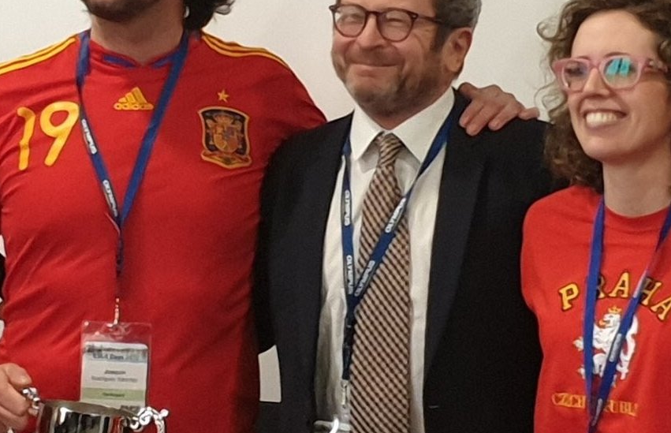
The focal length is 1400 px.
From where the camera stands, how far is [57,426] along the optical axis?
85.2 inches

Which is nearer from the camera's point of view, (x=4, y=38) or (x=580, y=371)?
(x=580, y=371)

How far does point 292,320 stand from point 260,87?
509mm

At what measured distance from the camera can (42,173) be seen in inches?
97.0

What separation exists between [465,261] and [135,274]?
1.86ft

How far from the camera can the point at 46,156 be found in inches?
97.7

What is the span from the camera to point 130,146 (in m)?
2.47

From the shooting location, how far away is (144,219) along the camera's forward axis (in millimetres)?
2423

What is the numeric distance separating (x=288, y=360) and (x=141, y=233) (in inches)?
13.5

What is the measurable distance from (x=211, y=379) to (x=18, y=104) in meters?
0.63

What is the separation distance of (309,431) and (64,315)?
1.57 ft

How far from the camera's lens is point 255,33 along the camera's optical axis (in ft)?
10.00

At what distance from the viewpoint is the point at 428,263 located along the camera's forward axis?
2316mm

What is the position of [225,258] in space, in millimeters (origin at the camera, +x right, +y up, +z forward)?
(-193, -74, 2453)

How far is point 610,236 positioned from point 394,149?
1.32ft

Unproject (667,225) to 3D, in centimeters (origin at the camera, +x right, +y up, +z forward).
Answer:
(52, -1, 220)

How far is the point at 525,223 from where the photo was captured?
2351 millimetres

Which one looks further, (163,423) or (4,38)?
(4,38)

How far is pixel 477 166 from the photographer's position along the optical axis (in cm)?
238

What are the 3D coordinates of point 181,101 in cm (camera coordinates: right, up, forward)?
(-28, 21, 252)

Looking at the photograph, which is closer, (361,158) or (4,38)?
(361,158)
